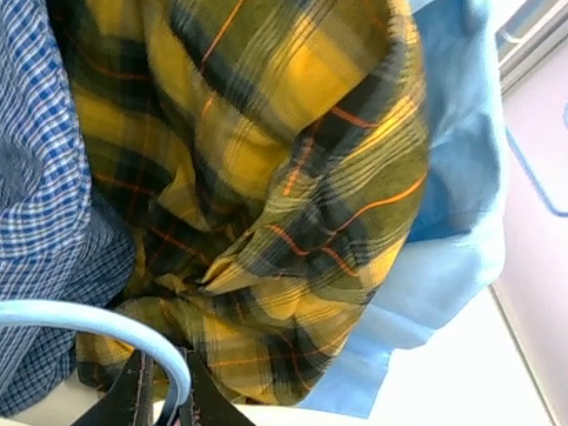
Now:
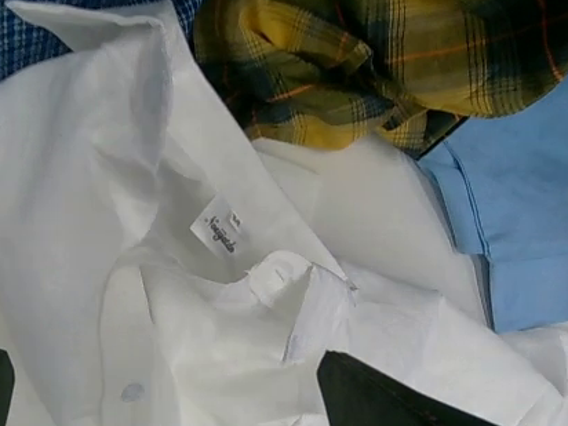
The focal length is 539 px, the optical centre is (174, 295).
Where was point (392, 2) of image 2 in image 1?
[207, 331]
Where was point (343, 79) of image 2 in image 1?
hidden
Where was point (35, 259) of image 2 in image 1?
out of view
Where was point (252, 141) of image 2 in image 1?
hidden
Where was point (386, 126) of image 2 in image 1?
hidden
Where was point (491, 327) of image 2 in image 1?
out of view
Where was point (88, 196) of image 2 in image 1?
out of view
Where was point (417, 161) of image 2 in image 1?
out of view
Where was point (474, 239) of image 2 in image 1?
out of view
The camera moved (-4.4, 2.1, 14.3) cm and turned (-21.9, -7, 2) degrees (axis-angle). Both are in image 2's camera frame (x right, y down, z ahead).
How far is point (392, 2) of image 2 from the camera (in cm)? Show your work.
In image 1: (207, 331)
Lens distortion: small
With the camera's turn undone = (207, 331) rotated by (21.9, 7, -2) degrees = (276, 115)
Disparity in x = 276 - 392 = -116 px
Pixels from centre = 276 - 174 = 102 px
Depth = (focal length * move right - pixels from centre * move ahead) / disparity = (539 * (-4.4) - 102 * 14.3) / (-116) = (-2371.6 - 1458.6) / (-116) = -3830.2 / (-116) = 33.0 cm
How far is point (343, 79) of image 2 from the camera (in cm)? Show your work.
In image 1: hidden, so can't triangulate
Estimated depth: about 34.3 cm
